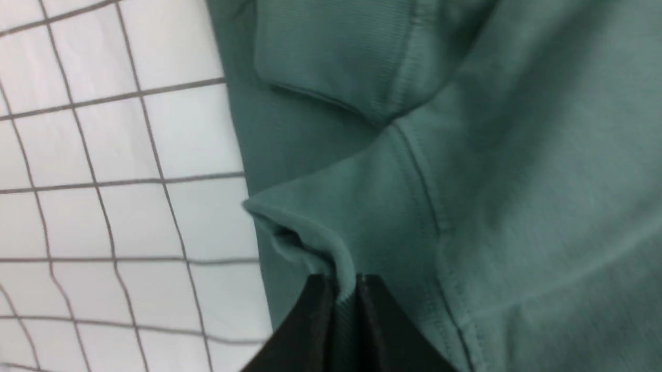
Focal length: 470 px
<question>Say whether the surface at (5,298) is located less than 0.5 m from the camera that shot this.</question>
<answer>yes</answer>
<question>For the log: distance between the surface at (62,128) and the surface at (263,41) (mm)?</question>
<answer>130 mm</answer>
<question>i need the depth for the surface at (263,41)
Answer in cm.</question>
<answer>17.6 cm</answer>
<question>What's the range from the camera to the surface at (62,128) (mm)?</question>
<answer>240 mm</answer>
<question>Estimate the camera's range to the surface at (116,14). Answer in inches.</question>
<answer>8.3 in</answer>
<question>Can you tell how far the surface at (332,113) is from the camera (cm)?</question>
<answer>17.9 cm</answer>
